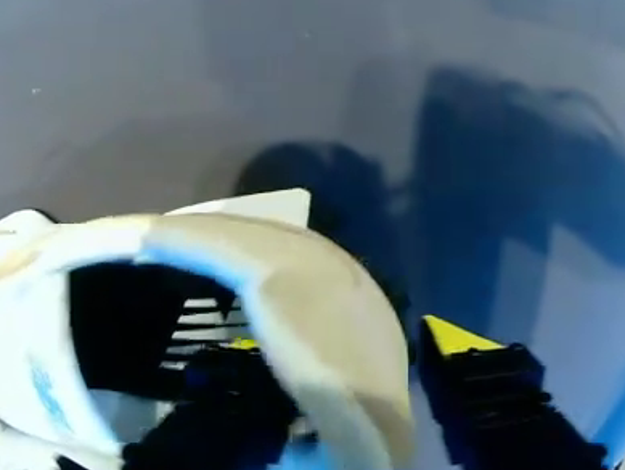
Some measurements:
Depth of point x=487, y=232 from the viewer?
Roughly 17.1 centimeters
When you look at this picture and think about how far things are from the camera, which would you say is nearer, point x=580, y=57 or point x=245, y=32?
Point x=245, y=32
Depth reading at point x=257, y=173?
Roughly 15.5 centimeters
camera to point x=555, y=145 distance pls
Roughly 17.2 centimeters
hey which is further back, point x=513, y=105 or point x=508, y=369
Point x=513, y=105
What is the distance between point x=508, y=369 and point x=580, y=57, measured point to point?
Roughly 24.6 centimeters
